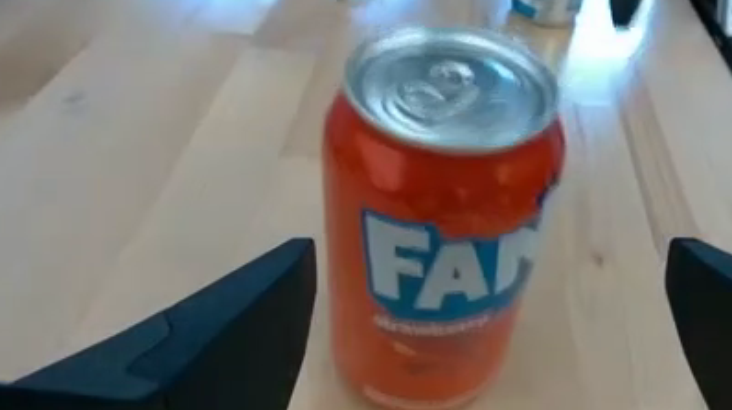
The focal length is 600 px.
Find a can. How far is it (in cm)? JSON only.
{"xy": [444, 135], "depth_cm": 12.8}
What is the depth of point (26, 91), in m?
0.324
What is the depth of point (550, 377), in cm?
22.5
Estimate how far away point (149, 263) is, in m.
0.246
